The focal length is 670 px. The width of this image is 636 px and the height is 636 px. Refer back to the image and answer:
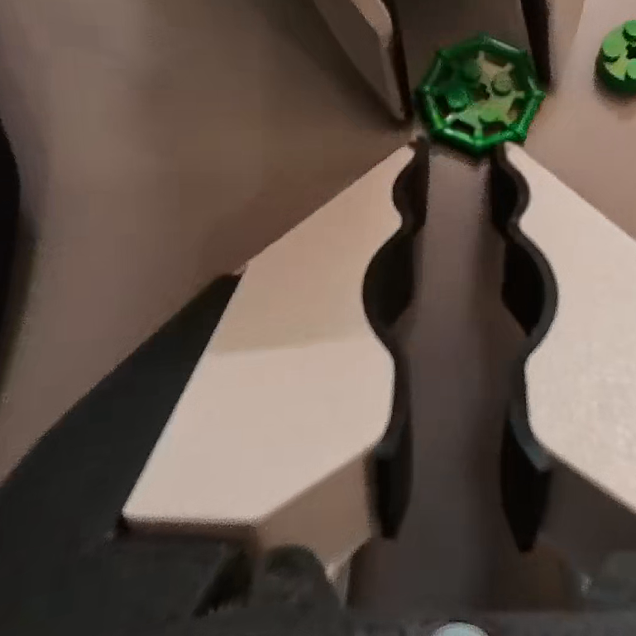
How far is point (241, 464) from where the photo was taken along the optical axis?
0.248 feet

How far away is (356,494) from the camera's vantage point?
0.242 feet

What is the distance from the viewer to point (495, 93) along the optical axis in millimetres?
145

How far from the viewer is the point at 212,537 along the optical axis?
71 millimetres

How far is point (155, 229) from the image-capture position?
6.42 inches

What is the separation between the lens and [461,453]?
143 mm

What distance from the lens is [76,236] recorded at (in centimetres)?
16.7

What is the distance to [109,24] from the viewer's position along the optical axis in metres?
0.172
